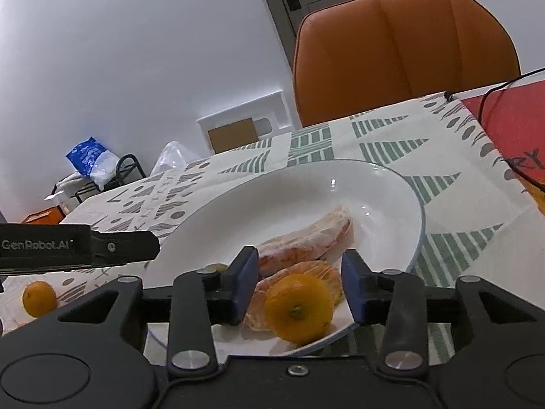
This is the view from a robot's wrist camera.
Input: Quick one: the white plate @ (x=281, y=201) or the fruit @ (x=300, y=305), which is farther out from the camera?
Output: white plate
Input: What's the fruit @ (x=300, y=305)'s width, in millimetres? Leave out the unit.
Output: 35
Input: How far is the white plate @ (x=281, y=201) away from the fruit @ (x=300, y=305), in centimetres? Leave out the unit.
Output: 15.7
